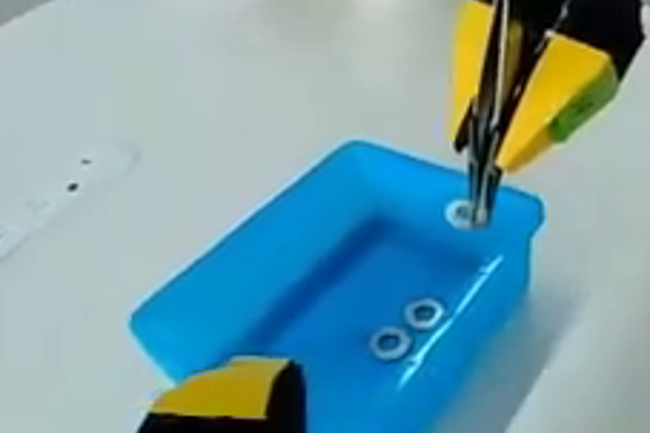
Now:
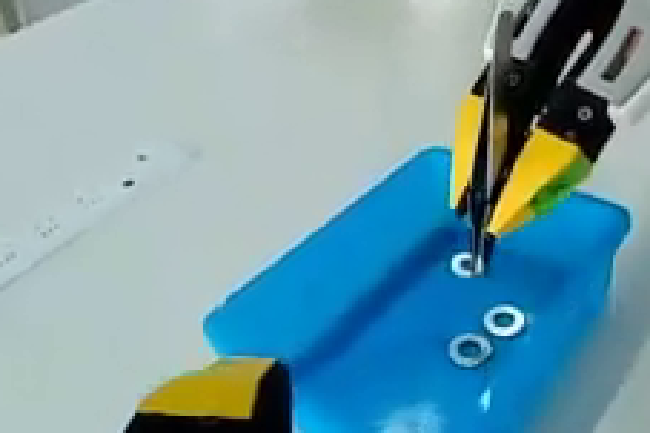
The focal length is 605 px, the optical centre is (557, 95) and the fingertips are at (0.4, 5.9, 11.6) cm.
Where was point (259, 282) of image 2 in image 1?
[181, 280]
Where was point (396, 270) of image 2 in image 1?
[322, 265]
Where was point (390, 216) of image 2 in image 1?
[316, 210]
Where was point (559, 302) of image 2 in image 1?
[476, 298]
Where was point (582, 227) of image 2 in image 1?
[506, 220]
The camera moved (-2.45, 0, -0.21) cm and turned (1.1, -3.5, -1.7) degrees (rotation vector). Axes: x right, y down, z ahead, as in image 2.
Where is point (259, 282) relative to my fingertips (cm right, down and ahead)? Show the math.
In image 1: (181, 280)
Lens distortion: too large to triangulate
Depth by eye ≈ 22.8 cm
Right of the camera ≈ -12.8 cm
Down from the camera ≈ 8.0 cm
From the fingertips = (right, down, depth) - fingertips = (-12.8, 8.0, 22.8) - (0.4, 5.9, 11.6) = (-13.2, 2.1, 11.2) cm
If I closed now, would that point be between the fingertips? no
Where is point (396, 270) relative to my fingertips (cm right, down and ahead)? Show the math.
In image 1: (322, 265)
Lens distortion: too large to triangulate
Depth by eye ≈ 30.2 cm
Right of the camera ≈ -8.5 cm
Down from the camera ≈ 9.3 cm
From the fingertips = (right, down, depth) - fingertips = (-8.5, 9.3, 30.2) - (0.4, 5.9, 11.6) = (-8.9, 3.4, 18.6) cm
If I closed now, would that point be between the fingertips? no
